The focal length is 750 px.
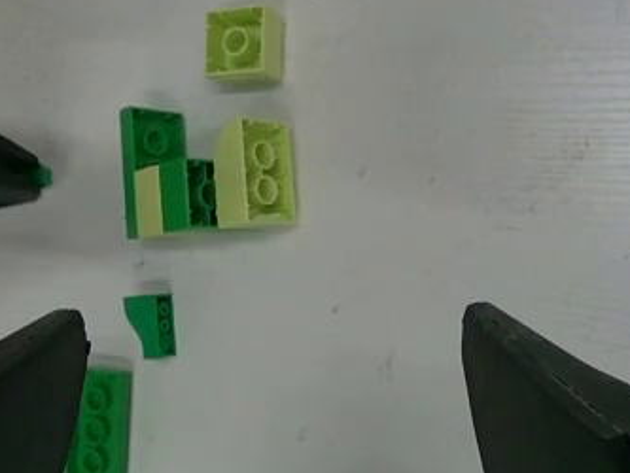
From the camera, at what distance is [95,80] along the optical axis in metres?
0.397

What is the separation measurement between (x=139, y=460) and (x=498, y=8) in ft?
0.907

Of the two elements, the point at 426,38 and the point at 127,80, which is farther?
the point at 127,80

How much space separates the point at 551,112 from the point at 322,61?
0.106 meters

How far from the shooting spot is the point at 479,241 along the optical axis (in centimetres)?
31.8

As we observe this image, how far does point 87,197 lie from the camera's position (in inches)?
15.61

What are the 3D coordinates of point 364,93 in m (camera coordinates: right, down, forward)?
(0.022, -0.065, 0.339)

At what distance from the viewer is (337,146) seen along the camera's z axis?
1.127 ft

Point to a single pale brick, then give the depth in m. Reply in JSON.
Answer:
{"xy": [243, 44], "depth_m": 0.353}

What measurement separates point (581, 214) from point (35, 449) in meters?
0.242

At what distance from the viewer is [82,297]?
1.299 ft

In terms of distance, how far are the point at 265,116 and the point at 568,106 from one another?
0.137 m

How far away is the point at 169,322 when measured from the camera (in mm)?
373

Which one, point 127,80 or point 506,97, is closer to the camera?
point 506,97

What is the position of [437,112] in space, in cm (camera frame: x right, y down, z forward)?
(5.3, -5.4, 32.6)

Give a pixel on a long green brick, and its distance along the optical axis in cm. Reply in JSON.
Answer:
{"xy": [101, 428], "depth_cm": 37.7}

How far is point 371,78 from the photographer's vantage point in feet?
1.109

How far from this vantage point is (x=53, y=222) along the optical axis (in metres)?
0.405

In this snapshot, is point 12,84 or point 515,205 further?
point 12,84
